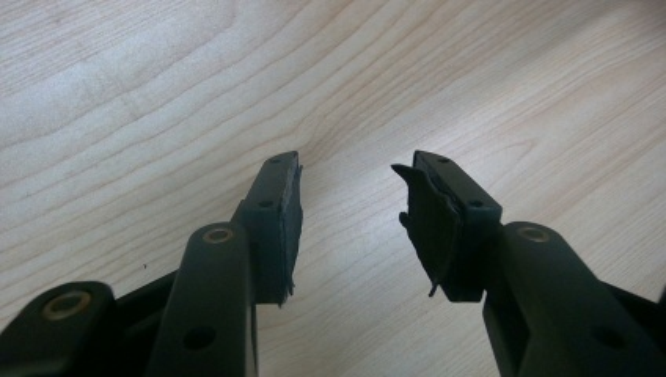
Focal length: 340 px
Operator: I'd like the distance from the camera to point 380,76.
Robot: Estimated at 16.3 cm.
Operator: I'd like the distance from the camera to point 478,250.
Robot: Estimated at 8.1 cm.
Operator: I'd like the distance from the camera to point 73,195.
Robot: Estimated at 13.9 cm.
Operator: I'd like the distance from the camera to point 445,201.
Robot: Estimated at 8.6 cm.
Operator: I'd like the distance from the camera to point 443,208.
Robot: Estimated at 8.6 cm.
